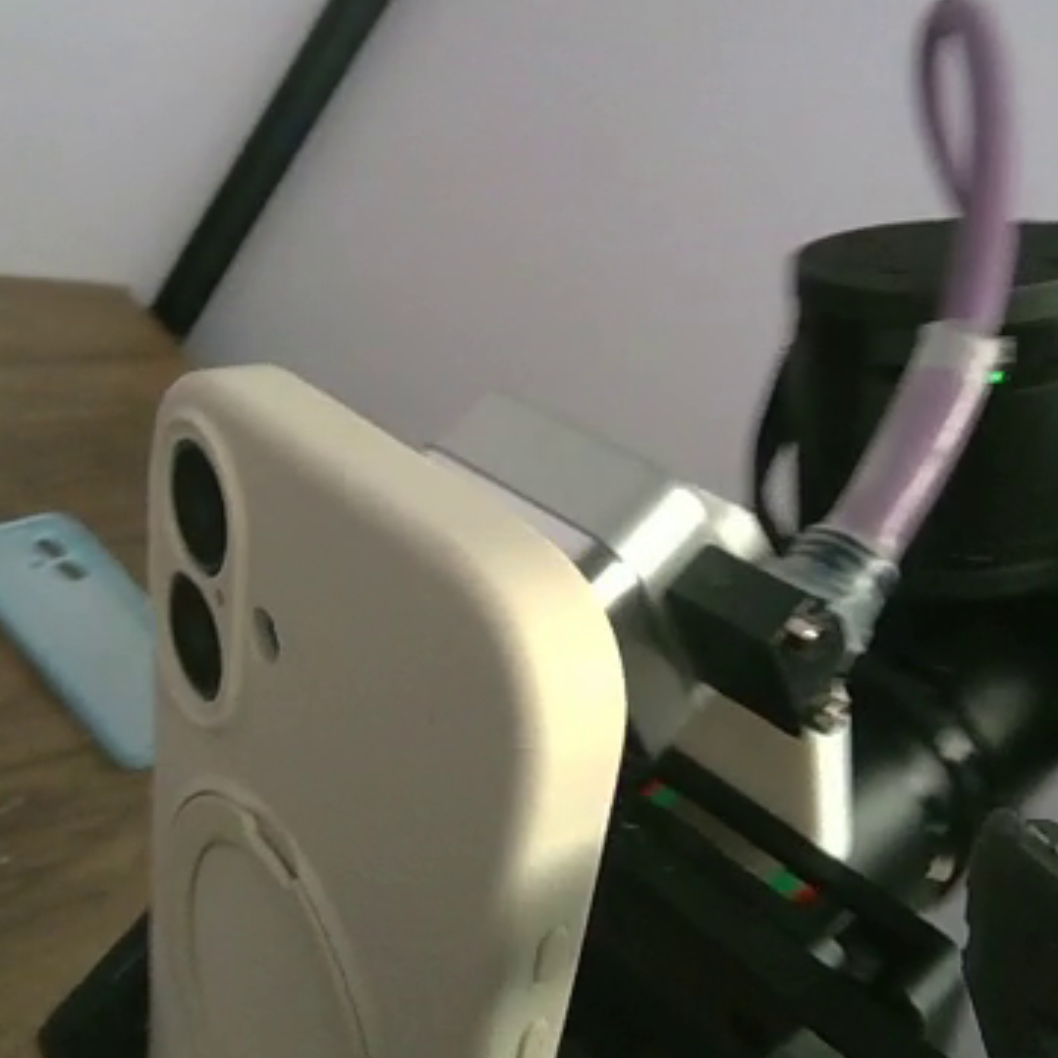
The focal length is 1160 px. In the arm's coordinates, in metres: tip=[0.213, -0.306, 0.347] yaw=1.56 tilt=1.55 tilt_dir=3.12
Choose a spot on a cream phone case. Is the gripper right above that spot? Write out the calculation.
Cream phone case: pixel (381, 850)
Where the gripper would land: below the picture
Offset right in the picture ≈ 0.001 m
Offset up in the picture ≈ 0.019 m
Picture right, in the arm's axes = (cos(yaw), sin(yaw)) = (cos(1.56), sin(1.56)) = (0.011, 1.000)
Picture up, in the arm's axes = (-sin(yaw), cos(yaw)) = (-1.000, 0.011)
Move = offset right × picture right + offset up × picture up = 0.001 × (0.011, 1.000) + 0.019 × (-1.000, 0.011) = (-0.019, 0.001) m
New position = tip + move = (0.213, -0.306) + (-0.019, 0.001) = (0.194, -0.305) m
Length of the move = √((-0.019)² + 0.001²) = 0.019 m
Lined up (within 0.02 m)? 0.019 < 0.02, so yes
